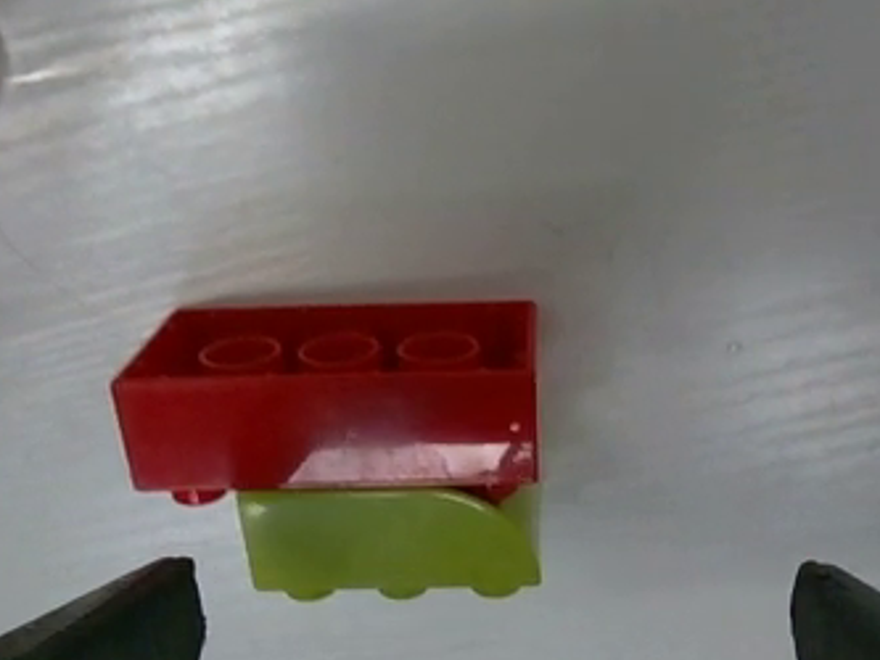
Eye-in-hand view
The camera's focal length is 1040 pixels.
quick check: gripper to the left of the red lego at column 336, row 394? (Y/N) N
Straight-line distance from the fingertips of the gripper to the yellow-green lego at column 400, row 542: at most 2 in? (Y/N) Y
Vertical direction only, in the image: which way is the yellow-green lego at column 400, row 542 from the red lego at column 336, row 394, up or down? down
